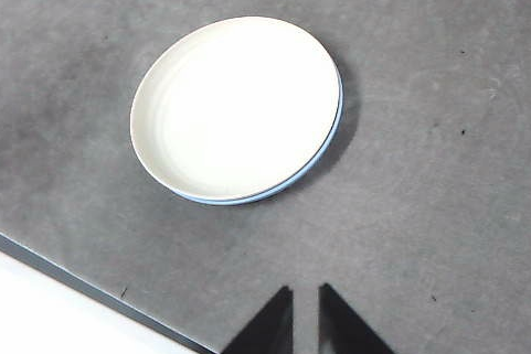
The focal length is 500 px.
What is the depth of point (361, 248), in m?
0.407
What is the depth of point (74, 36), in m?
0.614
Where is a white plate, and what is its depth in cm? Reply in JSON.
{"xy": [236, 109], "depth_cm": 48.8}
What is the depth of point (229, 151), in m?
0.468
